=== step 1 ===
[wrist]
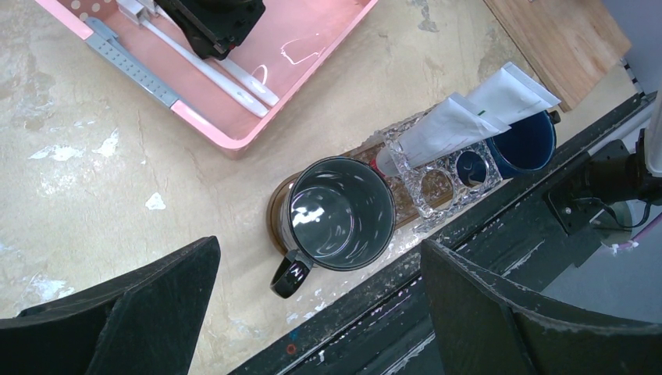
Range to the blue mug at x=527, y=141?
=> 376 mm.
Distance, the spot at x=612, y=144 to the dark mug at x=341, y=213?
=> 491 mm.
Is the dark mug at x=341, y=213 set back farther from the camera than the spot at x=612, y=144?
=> No.
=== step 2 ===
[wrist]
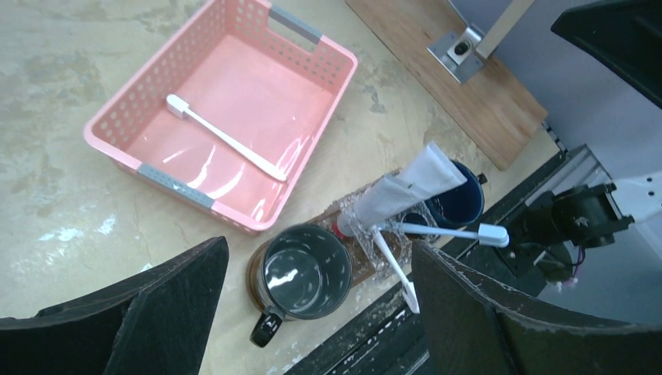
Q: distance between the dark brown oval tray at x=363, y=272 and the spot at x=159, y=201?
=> 264 mm.
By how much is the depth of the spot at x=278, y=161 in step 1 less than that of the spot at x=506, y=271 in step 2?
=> 165 mm.
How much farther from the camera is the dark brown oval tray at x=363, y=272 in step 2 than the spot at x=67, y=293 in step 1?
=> 126 mm.
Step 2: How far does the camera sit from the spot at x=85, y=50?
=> 440 mm.
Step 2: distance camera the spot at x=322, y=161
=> 503 mm.
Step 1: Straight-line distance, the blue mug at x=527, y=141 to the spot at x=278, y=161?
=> 280 mm.
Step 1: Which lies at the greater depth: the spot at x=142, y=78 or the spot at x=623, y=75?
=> The spot at x=623, y=75.
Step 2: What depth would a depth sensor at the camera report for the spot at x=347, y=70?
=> 495 mm.
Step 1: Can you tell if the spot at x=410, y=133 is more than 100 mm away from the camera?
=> Yes.
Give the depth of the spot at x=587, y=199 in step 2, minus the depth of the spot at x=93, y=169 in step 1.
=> 144 mm.
